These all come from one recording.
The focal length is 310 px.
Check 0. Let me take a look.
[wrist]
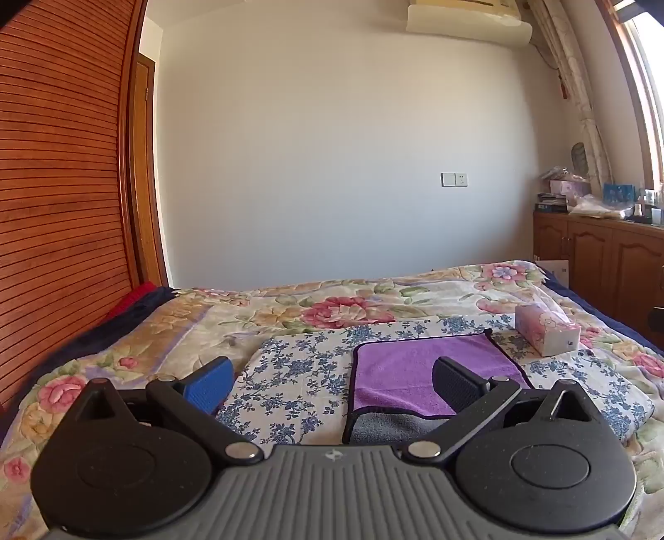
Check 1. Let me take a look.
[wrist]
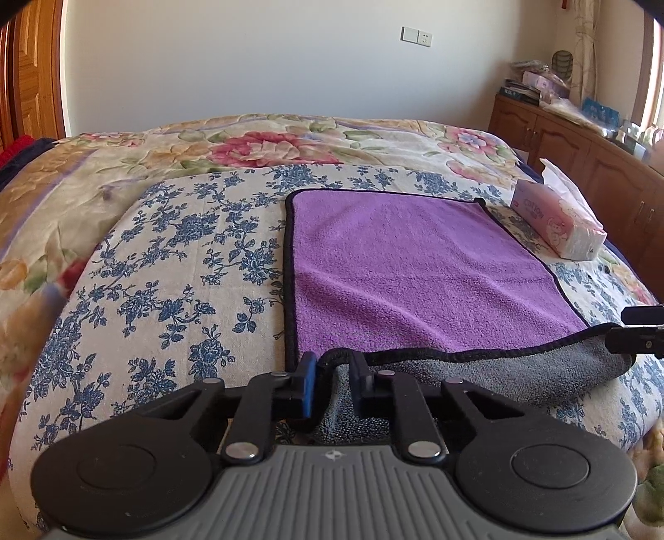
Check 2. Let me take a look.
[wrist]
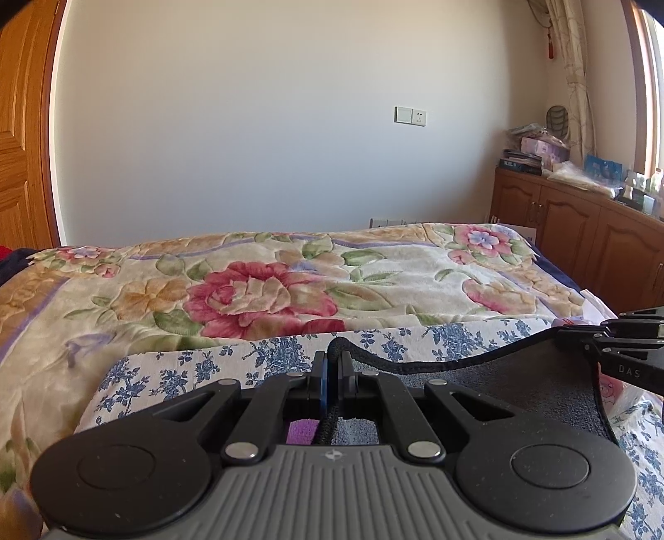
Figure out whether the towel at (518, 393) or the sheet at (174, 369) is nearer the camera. The towel is the nearer one.
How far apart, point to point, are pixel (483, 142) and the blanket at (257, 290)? I get 61.7 inches.
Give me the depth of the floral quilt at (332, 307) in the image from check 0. It's roughly 36.8 inches from the lens.
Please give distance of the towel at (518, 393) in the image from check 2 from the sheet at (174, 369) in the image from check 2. Close to 13.6 inches.
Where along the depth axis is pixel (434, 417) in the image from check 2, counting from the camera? Somewhere near 3.2 inches.
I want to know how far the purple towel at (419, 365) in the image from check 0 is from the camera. Its depth is about 20.0 inches.
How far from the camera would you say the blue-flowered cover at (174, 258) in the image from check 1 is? Maybe 9.9 inches.
